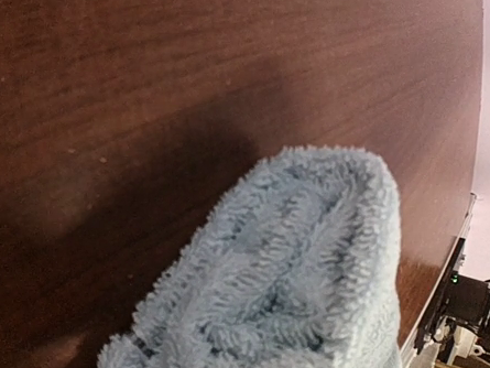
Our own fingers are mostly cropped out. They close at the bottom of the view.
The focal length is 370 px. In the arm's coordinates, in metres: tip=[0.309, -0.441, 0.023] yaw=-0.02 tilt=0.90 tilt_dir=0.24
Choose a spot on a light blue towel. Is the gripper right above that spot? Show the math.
Light blue towel: at (271, 316)
Where the gripper would land: (218, 334)
Error right in the picture ~ -0.012 m (measured in the arm's xy plane; from this camera angle, the point appears right of the landing spot)
Error up in the picture ~ 0.028 m
Picture right, in the arm's axes = (cos(yaw), sin(yaw)) = (cos(-0.02), sin(-0.02)) = (1.000, -0.020)
Picture up, in the arm's axes = (-sin(yaw), cos(yaw)) = (0.020, 1.000)
Move = error right * picture right + error up * picture up = -0.012 * (1.000, -0.020) + 0.028 * (0.020, 1.000) = (-0.011, 0.028) m
Goal = tip + move = (0.309, -0.441) + (-0.011, 0.028) = (0.298, -0.413) m
Length of the move = sqrt((-0.011)**2 + 0.028**2) = 0.030 m
Lined up (within 0.02 m)? 0.030 >= 0.02, so no
